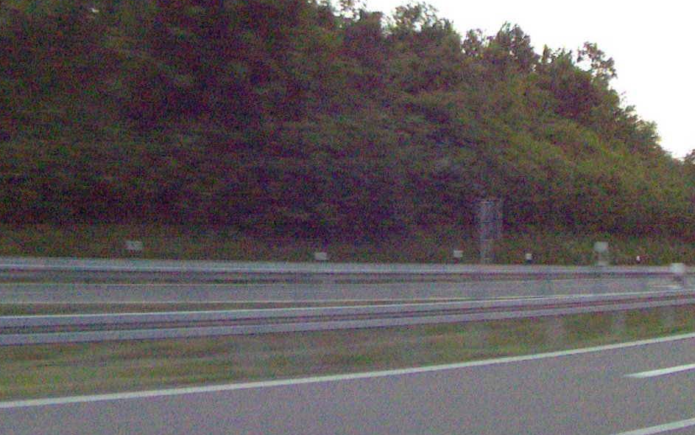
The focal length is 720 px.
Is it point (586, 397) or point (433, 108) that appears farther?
point (433, 108)

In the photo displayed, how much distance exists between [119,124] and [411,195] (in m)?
12.2

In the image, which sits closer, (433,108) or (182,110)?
(182,110)

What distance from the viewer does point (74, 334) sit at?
848 centimetres

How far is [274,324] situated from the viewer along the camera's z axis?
9738mm

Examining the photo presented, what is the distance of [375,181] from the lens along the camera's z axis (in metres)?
29.0

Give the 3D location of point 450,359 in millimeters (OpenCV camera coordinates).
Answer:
(1617, 2108, 11067)

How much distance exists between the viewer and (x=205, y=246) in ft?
78.2

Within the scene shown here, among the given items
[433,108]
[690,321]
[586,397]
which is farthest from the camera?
[433,108]

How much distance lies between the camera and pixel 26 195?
22598 millimetres

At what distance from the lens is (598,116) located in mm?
56296

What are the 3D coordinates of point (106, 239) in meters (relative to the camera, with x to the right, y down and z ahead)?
(-7.38, 0.68, 22.68)

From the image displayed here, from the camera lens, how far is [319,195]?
27.3m

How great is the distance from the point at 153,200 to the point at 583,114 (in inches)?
1702

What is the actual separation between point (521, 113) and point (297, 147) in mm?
23169

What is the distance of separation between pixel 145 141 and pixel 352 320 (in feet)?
52.4

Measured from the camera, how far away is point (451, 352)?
39.3ft

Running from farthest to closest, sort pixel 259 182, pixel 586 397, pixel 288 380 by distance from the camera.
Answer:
pixel 259 182 > pixel 288 380 > pixel 586 397

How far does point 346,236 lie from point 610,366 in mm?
18692

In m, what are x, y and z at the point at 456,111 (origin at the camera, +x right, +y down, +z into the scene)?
(5.17, -4.81, 34.42)

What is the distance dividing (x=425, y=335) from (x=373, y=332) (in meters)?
0.98

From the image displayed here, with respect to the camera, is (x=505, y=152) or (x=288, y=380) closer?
(x=288, y=380)

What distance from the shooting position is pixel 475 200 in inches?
1291
